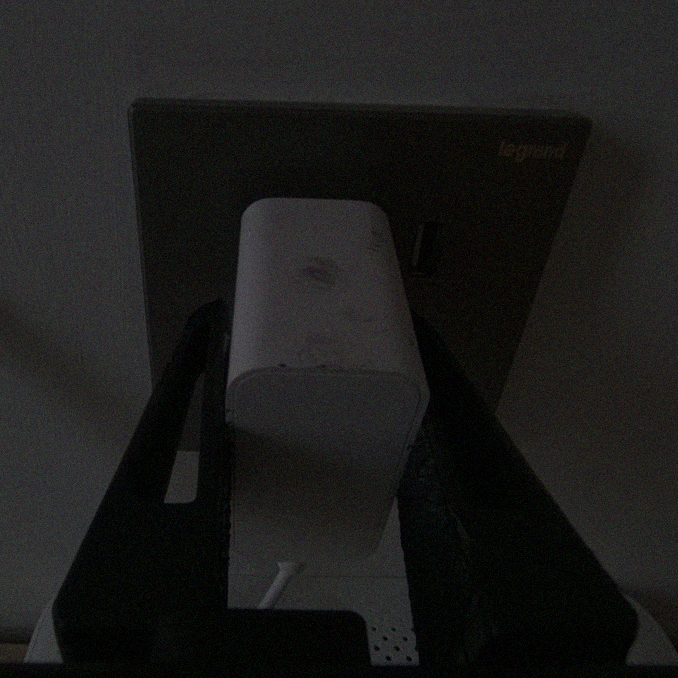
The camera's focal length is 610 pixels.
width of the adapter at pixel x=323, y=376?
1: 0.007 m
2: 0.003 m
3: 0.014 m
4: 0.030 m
4
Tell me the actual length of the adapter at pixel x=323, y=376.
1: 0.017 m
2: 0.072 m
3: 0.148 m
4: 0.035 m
2
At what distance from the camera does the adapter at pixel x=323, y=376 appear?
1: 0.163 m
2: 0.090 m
2
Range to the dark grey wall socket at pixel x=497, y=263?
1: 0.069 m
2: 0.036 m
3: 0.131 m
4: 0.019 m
3
